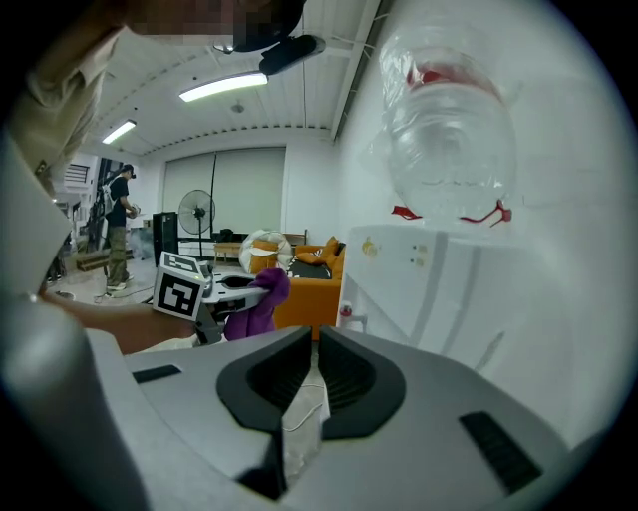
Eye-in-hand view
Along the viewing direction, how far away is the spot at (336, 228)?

about 2.92 m

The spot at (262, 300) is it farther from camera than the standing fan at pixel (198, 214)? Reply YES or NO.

NO

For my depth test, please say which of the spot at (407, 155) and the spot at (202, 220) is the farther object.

the spot at (202, 220)

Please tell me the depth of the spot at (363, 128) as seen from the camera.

about 1.38 m

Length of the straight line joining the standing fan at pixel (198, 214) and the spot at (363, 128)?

about 2.86 m

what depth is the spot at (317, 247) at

about 2.44 m

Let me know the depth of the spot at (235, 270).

about 2.57 m

